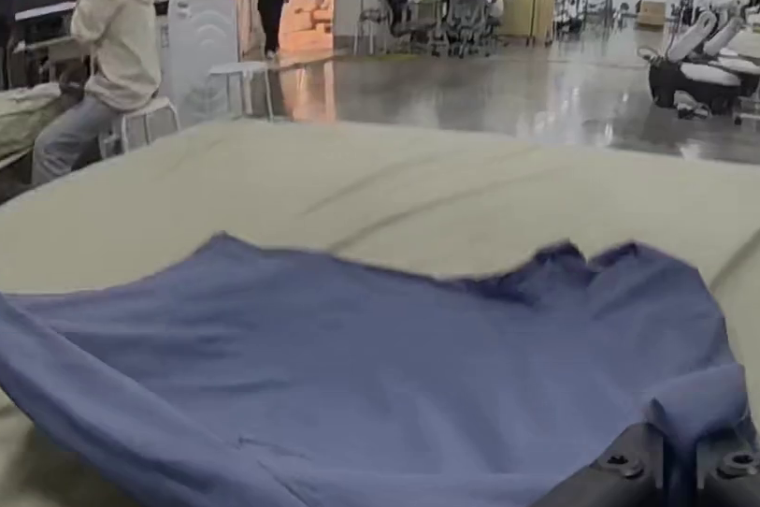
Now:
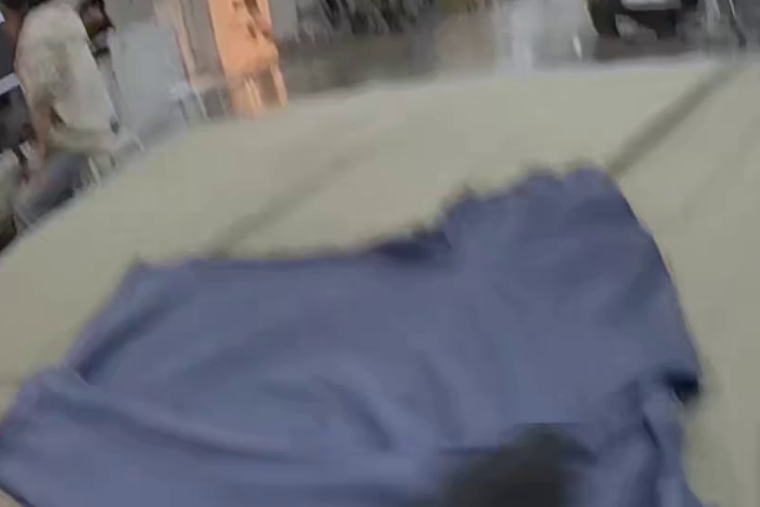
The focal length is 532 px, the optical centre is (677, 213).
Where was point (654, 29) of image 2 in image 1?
[710, 106]
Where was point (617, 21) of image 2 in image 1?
[676, 92]
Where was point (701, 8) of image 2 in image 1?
[759, 94]
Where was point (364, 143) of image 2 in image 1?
[412, 199]
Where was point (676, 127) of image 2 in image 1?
[754, 259]
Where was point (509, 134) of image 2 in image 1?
[573, 229]
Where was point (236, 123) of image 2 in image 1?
[278, 129]
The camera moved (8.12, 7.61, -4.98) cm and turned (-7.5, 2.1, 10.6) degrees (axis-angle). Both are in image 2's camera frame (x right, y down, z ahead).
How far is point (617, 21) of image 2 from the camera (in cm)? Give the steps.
In image 1: (676, 92)
Lens distortion: too large to triangulate
Depth ≈ 394.2 cm
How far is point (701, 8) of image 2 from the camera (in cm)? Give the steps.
In image 1: (759, 94)
Lens distortion: too large to triangulate
Depth ≈ 465.0 cm
